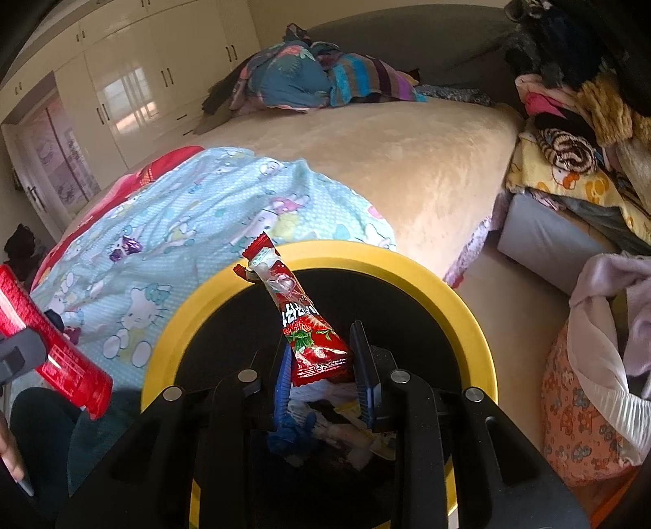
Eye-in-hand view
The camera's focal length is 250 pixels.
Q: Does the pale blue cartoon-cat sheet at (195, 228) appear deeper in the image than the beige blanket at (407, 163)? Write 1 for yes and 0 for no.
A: 0
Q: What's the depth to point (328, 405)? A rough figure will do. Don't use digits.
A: Twelve inches
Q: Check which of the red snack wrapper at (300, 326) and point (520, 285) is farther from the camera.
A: Point (520, 285)
